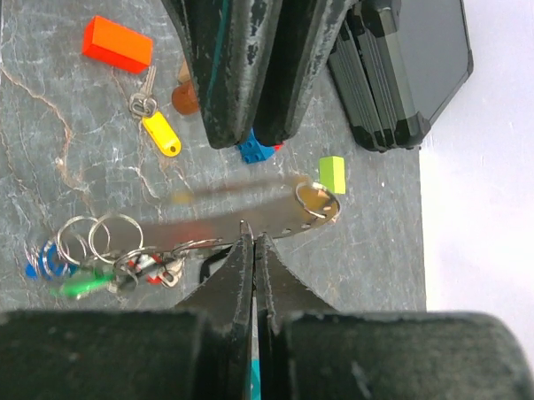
I'm trying to figure out the layout here. Is the black case near (408, 64) on the left or the right of the orange block near (116, 44) in the photo?
Right.
In this photo, with respect to the keys, does the black case near (408, 64) appear left or right?
Right.
If someone dragged the keys to the black case near (408, 64), would that drag bring the object closer to the camera or farther from it?
Farther.
Which direction on screen, down or up, brings the keys to the black case near (408, 64)?
Up.
Is the orange block near (116, 44) over 2 cm wide?
Yep.
Looking at the picture, is the keys down or up from the orange block near (116, 44)? Just say which.
Down.
If the orange block near (116, 44) were pushed to the black case near (408, 64), would it move closer to the viewer or farther from the viewer?
Farther.
